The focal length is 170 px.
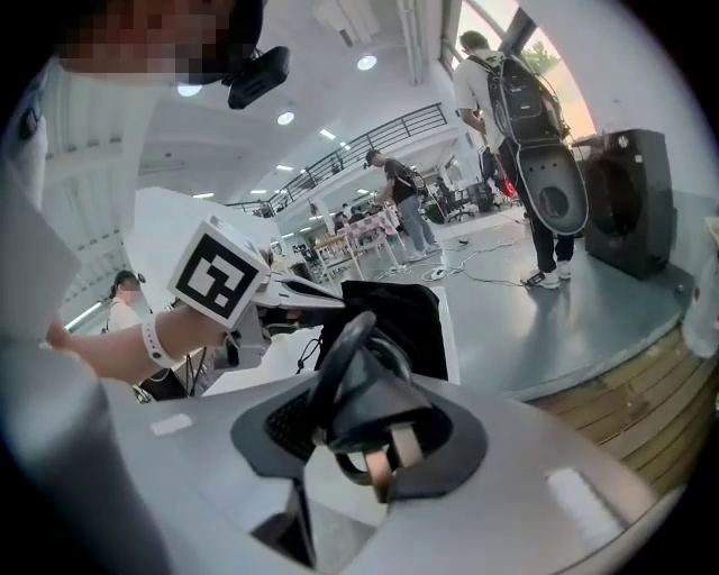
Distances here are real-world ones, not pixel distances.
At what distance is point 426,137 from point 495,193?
2.79 metres

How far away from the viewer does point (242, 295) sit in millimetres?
128

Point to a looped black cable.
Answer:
(337, 361)

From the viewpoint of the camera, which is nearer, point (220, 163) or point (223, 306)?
point (223, 306)

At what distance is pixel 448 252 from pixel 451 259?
29.4cm

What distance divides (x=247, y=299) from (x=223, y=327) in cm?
5.2

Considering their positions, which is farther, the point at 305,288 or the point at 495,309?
the point at 495,309

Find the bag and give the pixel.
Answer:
(393, 315)

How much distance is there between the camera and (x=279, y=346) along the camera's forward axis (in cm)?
49.5

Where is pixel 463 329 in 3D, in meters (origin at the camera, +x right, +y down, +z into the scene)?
(0.596, 0.240, 0.860)

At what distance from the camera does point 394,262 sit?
197.3 centimetres

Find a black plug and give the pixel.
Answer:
[382,426]

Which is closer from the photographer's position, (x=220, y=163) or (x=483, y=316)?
(x=483, y=316)

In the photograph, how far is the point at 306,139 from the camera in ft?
16.81

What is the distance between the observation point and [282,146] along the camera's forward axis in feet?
16.48

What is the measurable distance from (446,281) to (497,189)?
350.2 centimetres

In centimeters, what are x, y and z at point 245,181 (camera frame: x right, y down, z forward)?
(-473.1, -447.3, 576.4)

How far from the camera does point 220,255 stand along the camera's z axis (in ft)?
0.37

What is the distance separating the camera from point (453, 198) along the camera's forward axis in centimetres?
354.4

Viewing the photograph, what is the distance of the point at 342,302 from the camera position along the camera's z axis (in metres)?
0.24
